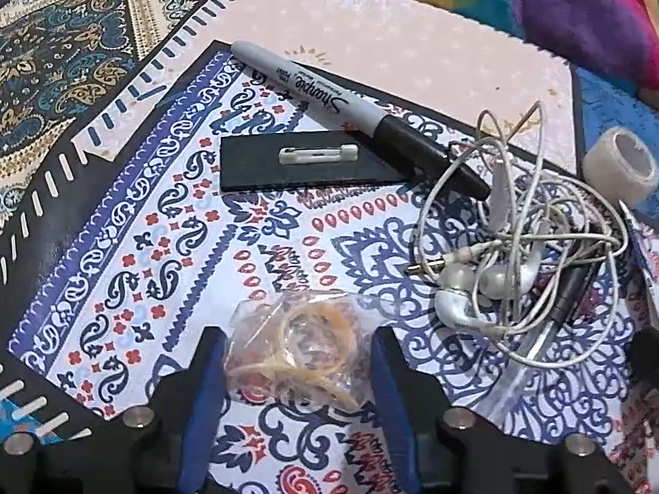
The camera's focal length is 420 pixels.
If the photo were rotated 180 degrees, which side of the tape roll would the black flat clip card @ column 306, row 162 be on, right or left?
Answer: right
Looking at a transparency of this image from the side where it reads correctly, is the tape roll to the left or right?
Answer: right
